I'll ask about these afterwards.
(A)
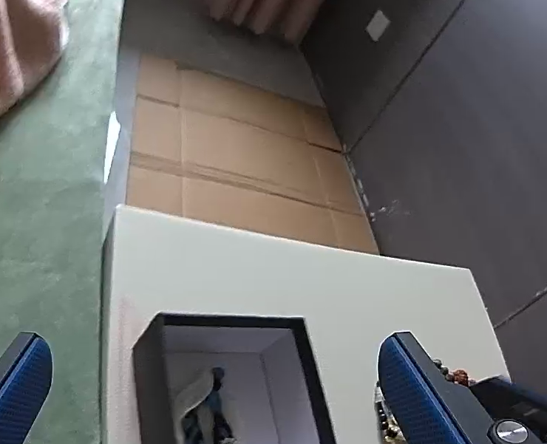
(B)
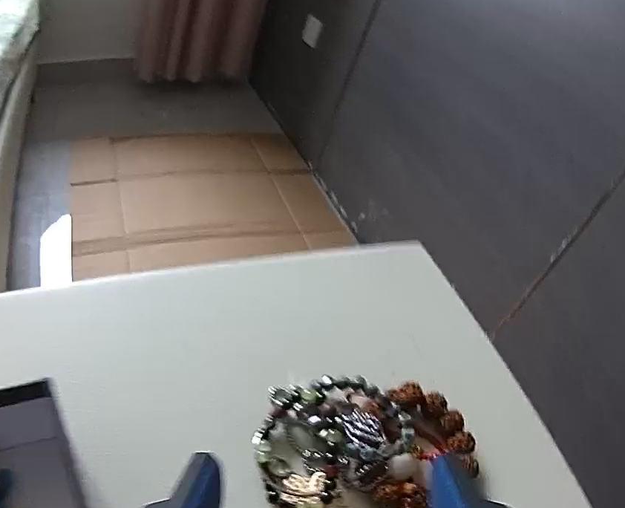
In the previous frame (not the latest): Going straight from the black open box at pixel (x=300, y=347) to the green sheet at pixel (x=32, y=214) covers 221 millimeters.
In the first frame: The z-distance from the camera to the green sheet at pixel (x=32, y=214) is 312 millimeters.
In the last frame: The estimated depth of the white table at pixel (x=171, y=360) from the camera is 276 millimeters.
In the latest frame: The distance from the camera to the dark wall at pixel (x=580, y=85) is 596 millimeters.
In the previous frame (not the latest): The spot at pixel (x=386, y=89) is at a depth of 1331 millimeters.
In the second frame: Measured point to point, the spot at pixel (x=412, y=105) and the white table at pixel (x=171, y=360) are 843 millimeters apart.
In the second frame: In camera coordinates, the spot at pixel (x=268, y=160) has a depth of 1359 millimeters.
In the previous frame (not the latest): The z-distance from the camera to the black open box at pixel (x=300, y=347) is 298 millimeters.
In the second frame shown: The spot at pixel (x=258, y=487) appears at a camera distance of 229 millimeters.
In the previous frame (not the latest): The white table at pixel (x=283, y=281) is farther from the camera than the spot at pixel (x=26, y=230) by 99 millimeters.
